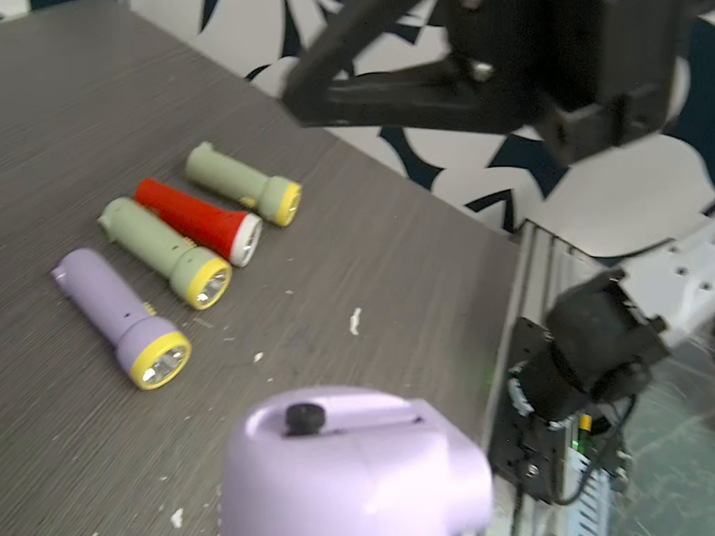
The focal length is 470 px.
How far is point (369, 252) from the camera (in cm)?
54.6
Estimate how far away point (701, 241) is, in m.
0.351
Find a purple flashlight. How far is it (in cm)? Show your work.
Position in the image: (147, 340)
Endpoints: (61, 261), (175, 375)
Span in pixels = sqrt((175 - 61)**2 + (375 - 261)**2) = 161 px
True span ~ 12.0 cm
Depth = focal length * true span / span in pixels = 470 * 12.0 / 161 = 35.0 cm
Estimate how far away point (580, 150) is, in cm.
14.3
